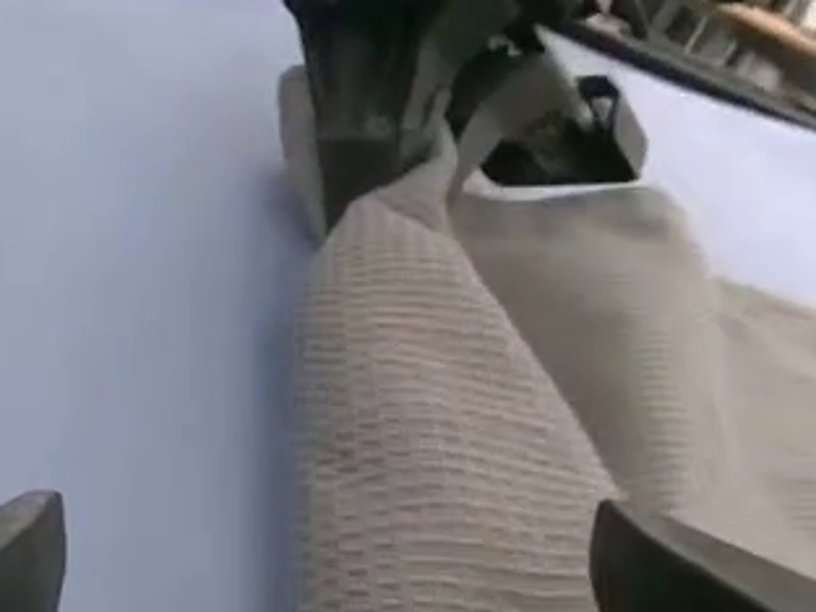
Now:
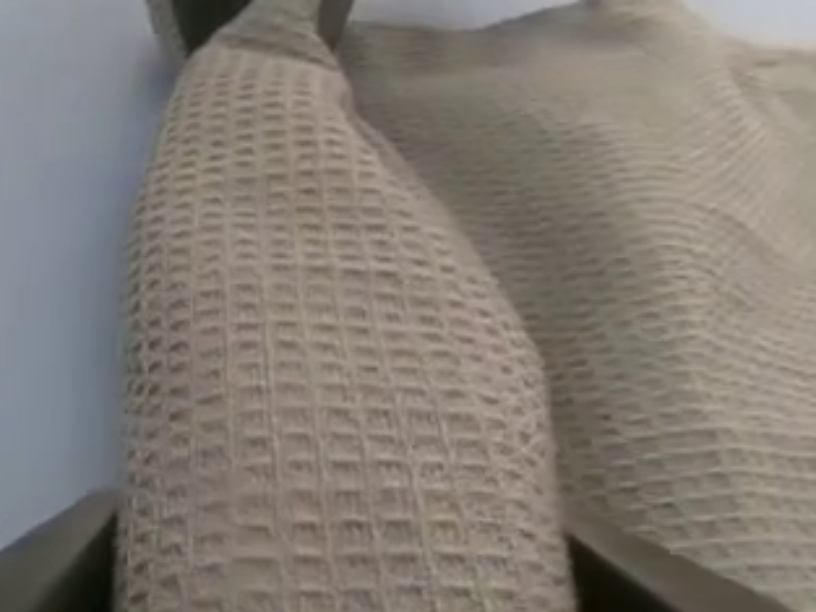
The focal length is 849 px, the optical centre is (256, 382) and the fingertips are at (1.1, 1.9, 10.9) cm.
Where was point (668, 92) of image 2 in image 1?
[673, 294]
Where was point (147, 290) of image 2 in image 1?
[336, 392]
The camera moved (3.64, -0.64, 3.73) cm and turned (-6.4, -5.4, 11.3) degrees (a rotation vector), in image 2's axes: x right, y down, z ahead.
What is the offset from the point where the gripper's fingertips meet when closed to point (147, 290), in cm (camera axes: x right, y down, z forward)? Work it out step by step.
Match in image 1: (336, 392)
Lens distortion: small
Without the rotation = (336, 392) rotated by (6.4, 5.4, -11.3) degrees = (409, 273)
Parallax in x = 409 - 147 = 262 px
Pixels from centre = 409 - 256 = 153 px
Depth = (focal length * move right - pixels from centre * move ahead) / parallax = (849 * 3.64 - 153 * 3.73) / 262 = (3090.36 - 570.69) / 262 = 2519.67 / 262 = 9.6 cm
Right of the camera = (x - centre x) * depth / focal length = (147 - 256) * 9.6 / 849 = -1.2 cm
Down from the camera = (y - centre y) * depth / focal length = (290 - 382) * 9.6 / 849 = -1.0 cm
Offset = (right, down, depth) - fingertips = (-1.2, -1.0, 9.6) - (1.1, 1.9, 10.9) = (-2.3, -2.9, -1.3) cm
Between the fingers? no
